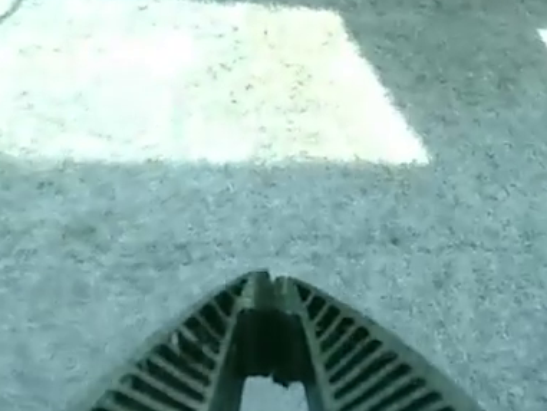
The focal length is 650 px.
### Depth of the spot at [533, 155] from the viewer? Tell me briefly.
Roughly 37.7 centimeters from the viewpoint.

### I want to know how far the spot at [20, 13] is from the camera. Answer in a sentence.
Its depth is about 34.2 centimeters.

### How far from the camera would you say the spot at [217, 114] is? Tell me briefly.
33.3 centimeters.

### does the spot at [187, 157] exceed 40 centimeters in distance from the camera
Write 1 for yes and 0 for no.
0

### Estimate the extra distance from the camera to the spot at [150, 97] compared with the spot at [428, 339]. Answer in a sentence.
The spot at [150, 97] is farther by 4.9 centimeters.

### I want to know how far the spot at [23, 101] is from the camera. Tell me briefly.
Around 30.6 centimeters.

